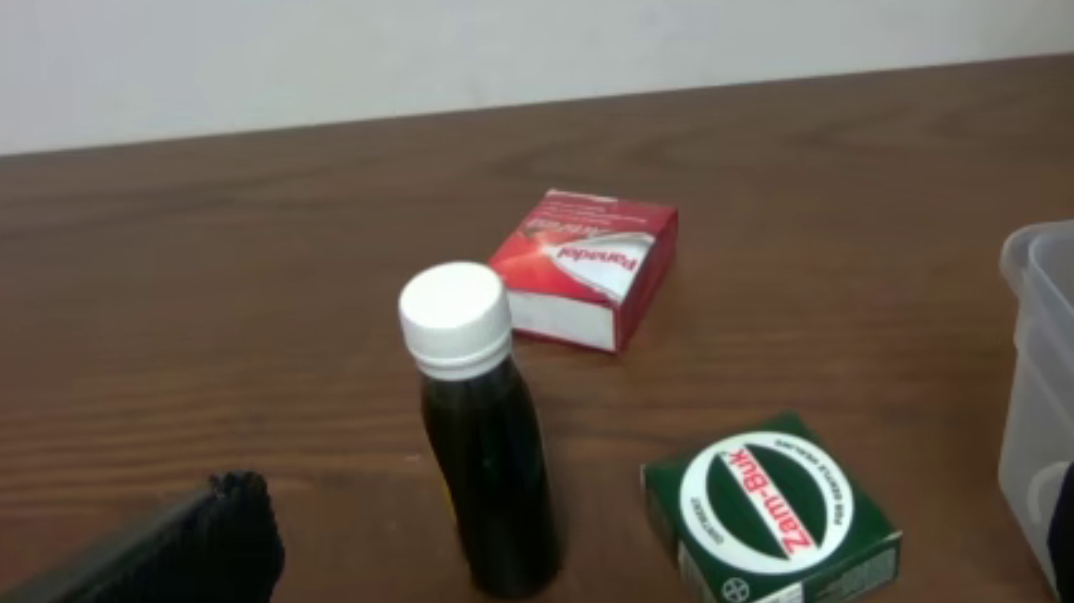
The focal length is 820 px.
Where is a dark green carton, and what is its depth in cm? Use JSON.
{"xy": [780, 541], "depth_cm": 25.0}
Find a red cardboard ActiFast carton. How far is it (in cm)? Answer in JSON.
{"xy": [583, 258], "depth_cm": 37.5}
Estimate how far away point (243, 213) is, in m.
0.503
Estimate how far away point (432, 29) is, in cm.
57.8
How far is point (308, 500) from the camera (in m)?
0.308
